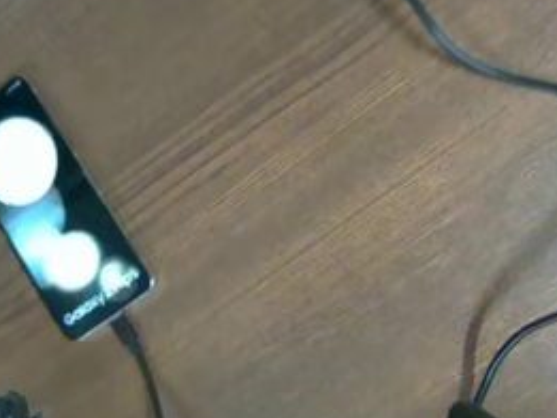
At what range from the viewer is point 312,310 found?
40.7 cm

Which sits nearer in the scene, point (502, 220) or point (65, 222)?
point (502, 220)

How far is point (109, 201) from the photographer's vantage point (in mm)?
433

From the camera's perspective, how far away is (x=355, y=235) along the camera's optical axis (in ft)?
1.317

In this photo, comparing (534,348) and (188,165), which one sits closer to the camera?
(534,348)

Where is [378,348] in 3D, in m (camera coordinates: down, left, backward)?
(0.079, -0.056, -0.400)

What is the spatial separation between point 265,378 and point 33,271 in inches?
6.46

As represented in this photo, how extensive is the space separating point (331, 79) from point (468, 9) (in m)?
0.084

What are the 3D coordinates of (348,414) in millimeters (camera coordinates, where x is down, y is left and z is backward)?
(117, -40, -404)

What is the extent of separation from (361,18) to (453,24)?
0.168 feet

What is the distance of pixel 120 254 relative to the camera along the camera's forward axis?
16.85 inches

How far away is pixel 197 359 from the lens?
1.386ft

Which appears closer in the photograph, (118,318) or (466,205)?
(466,205)

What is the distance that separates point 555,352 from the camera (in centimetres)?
38.1

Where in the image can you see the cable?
(419, 9)

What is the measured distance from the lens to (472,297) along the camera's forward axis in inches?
15.32

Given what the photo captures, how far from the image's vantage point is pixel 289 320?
0.410 m

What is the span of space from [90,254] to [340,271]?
156 mm
